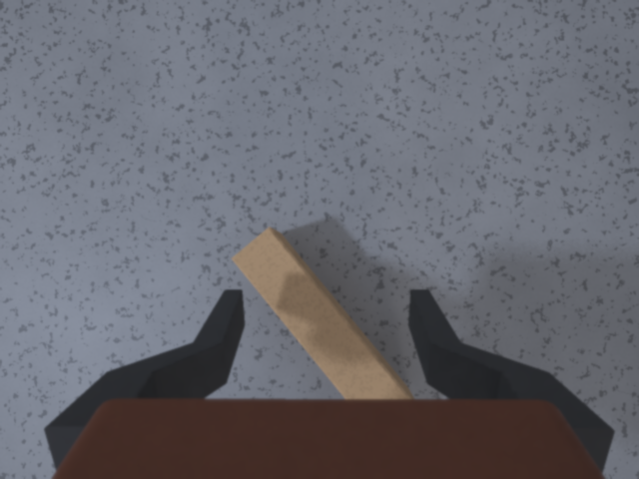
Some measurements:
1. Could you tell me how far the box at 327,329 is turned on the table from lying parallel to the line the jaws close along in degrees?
50
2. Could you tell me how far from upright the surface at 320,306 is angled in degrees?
90
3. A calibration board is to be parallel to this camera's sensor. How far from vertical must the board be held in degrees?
86
